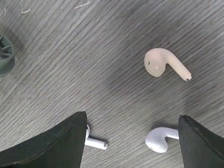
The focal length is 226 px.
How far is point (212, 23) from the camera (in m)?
0.131
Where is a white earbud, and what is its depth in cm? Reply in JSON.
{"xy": [159, 138], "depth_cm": 16.3}
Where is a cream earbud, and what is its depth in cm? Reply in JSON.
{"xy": [163, 64], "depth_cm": 13.7}
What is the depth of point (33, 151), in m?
0.084
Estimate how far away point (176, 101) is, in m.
0.154
